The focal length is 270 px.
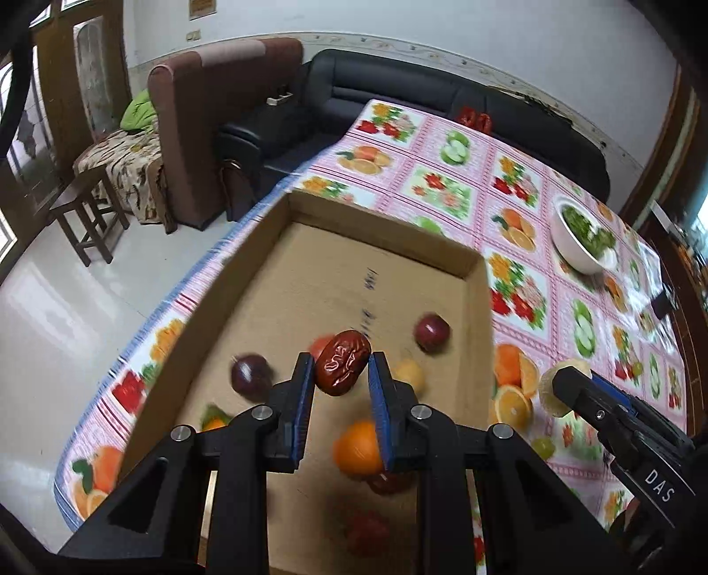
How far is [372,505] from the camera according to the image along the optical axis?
0.441 feet

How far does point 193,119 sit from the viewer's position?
0.863 m

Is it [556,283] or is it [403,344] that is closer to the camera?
[403,344]

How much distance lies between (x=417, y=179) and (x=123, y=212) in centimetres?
174.9

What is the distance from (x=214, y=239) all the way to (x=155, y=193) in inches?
16.76

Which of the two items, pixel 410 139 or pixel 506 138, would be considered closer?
pixel 410 139

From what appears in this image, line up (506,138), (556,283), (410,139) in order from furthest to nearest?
1. (506,138)
2. (410,139)
3. (556,283)

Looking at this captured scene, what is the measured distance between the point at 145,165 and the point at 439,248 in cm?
151.2

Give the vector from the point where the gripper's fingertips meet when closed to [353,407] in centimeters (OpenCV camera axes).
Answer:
(0.9, 4.6, 4.4)

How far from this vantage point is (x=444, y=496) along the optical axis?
0.151 feet

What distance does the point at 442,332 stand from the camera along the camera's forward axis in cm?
19.7

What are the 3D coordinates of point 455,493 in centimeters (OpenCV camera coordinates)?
(2.7, 4.8, 4.6)

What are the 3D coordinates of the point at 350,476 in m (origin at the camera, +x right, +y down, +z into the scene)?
(0.007, 0.120, 0.146)

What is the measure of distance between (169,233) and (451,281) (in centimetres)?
153.7

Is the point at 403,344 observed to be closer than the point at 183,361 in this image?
No

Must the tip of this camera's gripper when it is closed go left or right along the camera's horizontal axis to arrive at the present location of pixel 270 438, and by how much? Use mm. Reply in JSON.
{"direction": "left", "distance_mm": 21}

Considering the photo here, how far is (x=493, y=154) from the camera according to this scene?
0.382m

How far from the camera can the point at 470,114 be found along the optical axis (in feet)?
3.156

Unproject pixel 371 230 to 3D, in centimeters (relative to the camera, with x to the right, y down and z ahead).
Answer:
(2.9, -5.7, 25.6)

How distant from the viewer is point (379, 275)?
0.245 metres

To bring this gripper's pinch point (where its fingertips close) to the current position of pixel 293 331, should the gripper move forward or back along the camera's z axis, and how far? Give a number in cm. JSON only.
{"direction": "forward", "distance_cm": 7.2}

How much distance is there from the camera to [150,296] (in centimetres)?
107.6

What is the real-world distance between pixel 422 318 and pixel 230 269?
15.2cm

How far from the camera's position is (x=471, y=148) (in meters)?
0.385

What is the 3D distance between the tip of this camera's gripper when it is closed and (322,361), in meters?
0.018

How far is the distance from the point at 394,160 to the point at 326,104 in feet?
3.715

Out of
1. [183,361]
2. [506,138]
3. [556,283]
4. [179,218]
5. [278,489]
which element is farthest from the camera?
[179,218]
